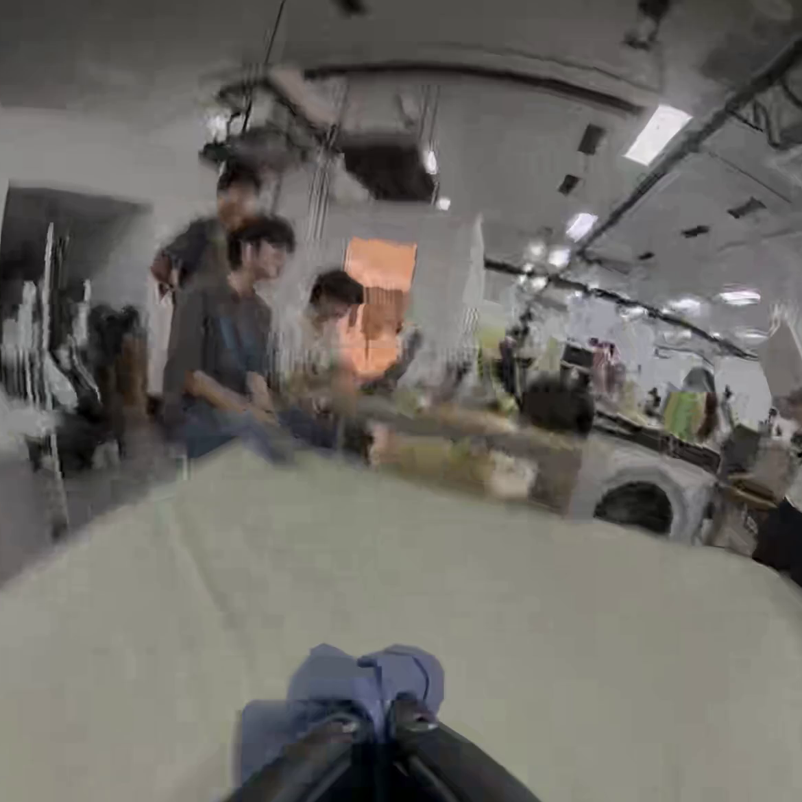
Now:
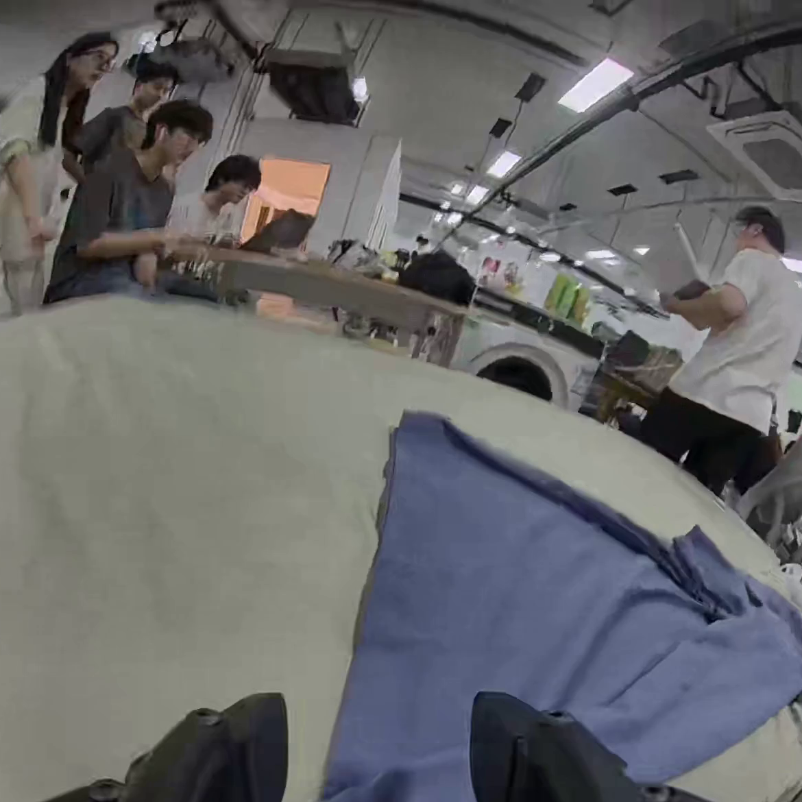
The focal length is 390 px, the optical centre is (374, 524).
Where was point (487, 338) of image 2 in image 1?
[607, 464]
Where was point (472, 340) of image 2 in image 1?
[592, 469]
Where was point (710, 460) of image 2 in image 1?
out of view
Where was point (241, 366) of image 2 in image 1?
[400, 614]
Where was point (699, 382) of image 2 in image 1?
out of view
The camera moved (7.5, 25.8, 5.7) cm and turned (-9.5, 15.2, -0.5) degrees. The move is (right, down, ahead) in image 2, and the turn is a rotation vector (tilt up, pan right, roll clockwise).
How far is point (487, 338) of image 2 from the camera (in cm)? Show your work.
In image 1: (607, 464)
Lens distortion: too large to triangulate
Depth by eye ≈ 129.0 cm
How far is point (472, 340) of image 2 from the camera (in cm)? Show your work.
In image 1: (592, 469)
Lens distortion: too large to triangulate
Depth by eye ≈ 129.7 cm
